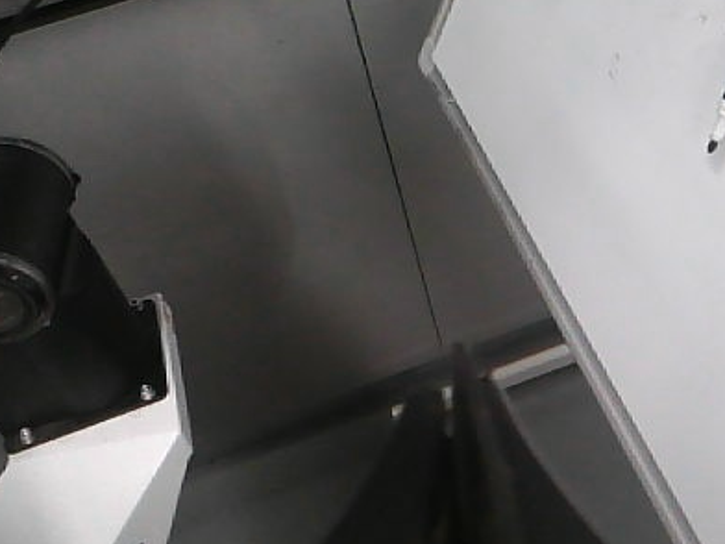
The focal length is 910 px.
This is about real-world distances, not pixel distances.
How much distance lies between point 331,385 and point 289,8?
0.611 meters

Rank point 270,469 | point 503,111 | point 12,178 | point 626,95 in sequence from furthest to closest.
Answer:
1. point 270,469
2. point 503,111
3. point 626,95
4. point 12,178

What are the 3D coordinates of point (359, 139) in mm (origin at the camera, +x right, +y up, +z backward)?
(-3, 145, -997)

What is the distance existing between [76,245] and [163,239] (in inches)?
22.06

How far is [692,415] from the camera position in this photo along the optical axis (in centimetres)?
51.3

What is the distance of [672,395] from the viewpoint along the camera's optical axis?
53.0 centimetres

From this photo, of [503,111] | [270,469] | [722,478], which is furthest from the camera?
[270,469]

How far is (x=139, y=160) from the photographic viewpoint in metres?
0.961

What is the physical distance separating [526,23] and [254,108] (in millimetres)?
340

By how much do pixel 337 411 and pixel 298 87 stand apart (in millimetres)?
580

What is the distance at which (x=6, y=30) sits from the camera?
82.0cm

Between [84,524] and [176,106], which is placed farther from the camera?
[176,106]

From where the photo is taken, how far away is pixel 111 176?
97.1cm

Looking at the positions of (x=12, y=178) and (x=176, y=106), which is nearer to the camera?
(x=12, y=178)

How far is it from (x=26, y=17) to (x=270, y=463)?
2.625ft

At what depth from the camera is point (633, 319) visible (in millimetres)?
567

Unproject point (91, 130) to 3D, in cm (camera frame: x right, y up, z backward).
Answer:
(-26.6, 14.1, -92.3)

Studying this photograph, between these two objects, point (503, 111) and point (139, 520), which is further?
point (503, 111)

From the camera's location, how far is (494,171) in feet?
2.415

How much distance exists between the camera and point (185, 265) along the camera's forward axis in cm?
108.8

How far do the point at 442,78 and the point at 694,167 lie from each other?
1.170 feet

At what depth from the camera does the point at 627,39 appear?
58.2 centimetres

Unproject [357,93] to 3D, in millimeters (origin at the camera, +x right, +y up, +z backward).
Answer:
(-5, 188, -952)
